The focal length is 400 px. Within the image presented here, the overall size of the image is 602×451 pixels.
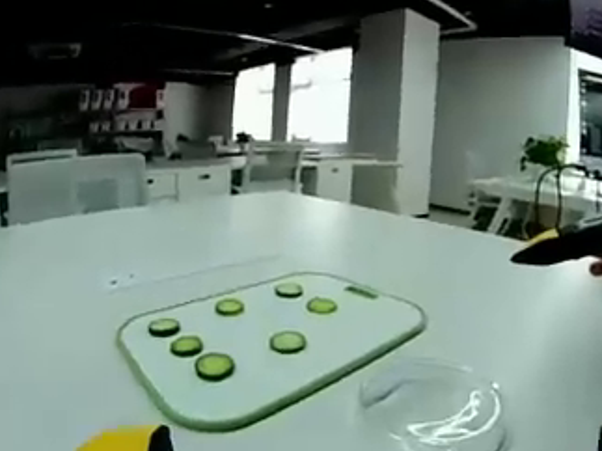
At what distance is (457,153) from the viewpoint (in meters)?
4.823

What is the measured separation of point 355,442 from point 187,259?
0.444 metres

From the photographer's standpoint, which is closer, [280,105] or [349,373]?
[349,373]

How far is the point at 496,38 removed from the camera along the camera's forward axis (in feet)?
13.881

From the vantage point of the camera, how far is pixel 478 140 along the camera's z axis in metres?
4.582

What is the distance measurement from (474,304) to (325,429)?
0.275m

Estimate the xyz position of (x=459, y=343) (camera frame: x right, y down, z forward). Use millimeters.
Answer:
(150, 115, 346)

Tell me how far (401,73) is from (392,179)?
128.4 centimetres

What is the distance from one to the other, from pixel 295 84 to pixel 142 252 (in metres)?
5.947

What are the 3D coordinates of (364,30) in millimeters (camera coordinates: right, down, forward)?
(717, -2522, 4616)

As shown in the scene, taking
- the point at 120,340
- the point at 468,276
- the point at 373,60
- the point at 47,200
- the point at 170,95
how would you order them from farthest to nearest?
the point at 170,95 > the point at 373,60 > the point at 47,200 > the point at 468,276 > the point at 120,340

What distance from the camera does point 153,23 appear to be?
183.47 inches

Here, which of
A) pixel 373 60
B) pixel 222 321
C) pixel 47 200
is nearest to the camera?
pixel 222 321

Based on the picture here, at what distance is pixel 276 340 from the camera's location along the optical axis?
345 mm

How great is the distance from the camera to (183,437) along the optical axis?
9.04 inches

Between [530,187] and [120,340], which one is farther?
[530,187]

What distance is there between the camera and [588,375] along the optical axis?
26.1 centimetres

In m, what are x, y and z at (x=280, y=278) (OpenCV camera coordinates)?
(-0.028, 0.069, 0.518)

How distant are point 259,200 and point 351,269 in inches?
26.43

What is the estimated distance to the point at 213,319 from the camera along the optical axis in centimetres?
39.1

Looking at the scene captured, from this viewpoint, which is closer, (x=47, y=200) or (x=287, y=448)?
(x=287, y=448)

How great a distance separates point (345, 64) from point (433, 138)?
1.748 metres

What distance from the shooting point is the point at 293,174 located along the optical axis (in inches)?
119.41
